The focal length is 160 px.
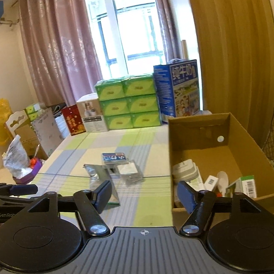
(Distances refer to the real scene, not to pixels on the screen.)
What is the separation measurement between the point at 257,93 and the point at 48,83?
2.112 m

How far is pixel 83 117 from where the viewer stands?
77.6cm

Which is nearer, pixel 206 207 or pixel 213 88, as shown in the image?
pixel 206 207

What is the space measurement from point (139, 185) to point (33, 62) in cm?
207.4

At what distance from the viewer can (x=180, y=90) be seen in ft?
2.101

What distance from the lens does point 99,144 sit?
2.288 ft

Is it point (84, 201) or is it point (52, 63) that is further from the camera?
point (52, 63)

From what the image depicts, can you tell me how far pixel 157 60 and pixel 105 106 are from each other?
102.72 inches

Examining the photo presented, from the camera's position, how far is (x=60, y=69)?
4.982 ft

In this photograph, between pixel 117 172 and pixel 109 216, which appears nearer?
pixel 109 216

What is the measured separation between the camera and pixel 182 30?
906 mm

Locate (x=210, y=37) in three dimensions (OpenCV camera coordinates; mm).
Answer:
(339, -480, 588)

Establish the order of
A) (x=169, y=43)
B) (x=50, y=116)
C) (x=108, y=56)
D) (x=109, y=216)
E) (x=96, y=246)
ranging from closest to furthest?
(x=96, y=246)
(x=109, y=216)
(x=169, y=43)
(x=50, y=116)
(x=108, y=56)

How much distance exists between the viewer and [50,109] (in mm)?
1445

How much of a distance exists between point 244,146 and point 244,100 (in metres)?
0.521

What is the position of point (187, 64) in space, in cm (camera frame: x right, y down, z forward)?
(22.3, -32.5, 62.9)

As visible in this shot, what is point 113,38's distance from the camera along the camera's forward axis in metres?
1.527

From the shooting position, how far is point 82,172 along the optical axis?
551mm

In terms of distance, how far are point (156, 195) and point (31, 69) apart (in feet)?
6.984

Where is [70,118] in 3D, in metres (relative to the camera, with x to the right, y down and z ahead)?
(-0.352, -0.100, 0.781)

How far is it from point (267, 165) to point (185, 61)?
550mm

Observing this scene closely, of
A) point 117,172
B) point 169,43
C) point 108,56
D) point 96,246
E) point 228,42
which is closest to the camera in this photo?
point 96,246

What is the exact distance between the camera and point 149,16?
239.9cm
